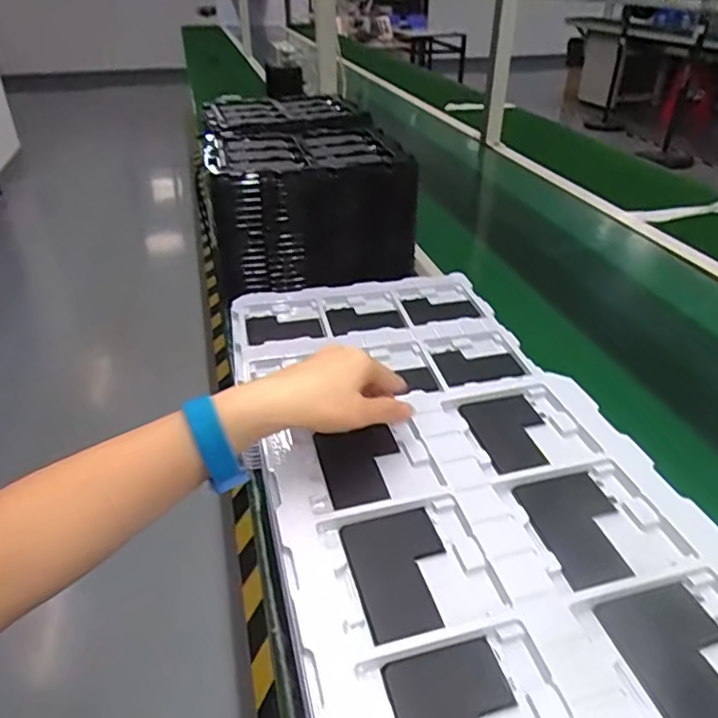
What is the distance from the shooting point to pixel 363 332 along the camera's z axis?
68.2 cm

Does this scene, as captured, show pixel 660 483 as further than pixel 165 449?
Yes

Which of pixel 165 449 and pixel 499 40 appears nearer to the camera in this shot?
pixel 165 449

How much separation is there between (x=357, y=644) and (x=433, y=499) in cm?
11.8

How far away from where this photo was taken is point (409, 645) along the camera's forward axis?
323 mm

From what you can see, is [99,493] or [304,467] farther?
[304,467]

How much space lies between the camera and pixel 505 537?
0.382 m

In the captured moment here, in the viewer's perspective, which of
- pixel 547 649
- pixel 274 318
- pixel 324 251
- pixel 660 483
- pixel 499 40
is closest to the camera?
pixel 547 649

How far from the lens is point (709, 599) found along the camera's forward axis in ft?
1.154

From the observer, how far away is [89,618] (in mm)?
1046

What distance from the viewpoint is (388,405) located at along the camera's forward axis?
437mm

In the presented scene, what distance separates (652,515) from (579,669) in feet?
0.454

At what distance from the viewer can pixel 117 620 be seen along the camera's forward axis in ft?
3.423

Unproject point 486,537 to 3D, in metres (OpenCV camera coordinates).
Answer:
(0.084, 0.117, 0.384)

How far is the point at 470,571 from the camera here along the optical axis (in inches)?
14.60

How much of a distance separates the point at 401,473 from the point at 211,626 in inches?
32.31

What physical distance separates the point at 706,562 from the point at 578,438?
131mm

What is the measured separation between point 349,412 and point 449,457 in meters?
0.090

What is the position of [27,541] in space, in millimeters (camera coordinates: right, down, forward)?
(-183, 101, 323)

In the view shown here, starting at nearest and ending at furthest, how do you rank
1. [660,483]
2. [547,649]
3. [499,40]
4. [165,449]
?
[547,649] → [165,449] → [660,483] → [499,40]

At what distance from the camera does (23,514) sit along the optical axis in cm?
32.6

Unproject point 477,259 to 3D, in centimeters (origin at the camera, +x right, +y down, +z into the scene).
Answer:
(35.6, -29.9, 176.2)

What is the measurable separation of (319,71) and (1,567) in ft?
4.532
